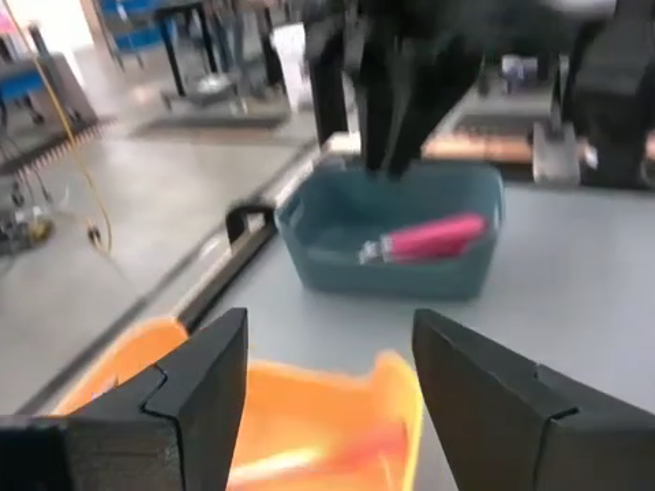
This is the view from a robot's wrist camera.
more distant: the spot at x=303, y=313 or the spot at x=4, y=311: the spot at x=4, y=311
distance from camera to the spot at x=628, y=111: 19 in
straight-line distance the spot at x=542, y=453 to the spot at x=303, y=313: 14 in
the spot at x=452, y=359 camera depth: 3 in
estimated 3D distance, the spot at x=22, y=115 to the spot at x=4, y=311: 108 in
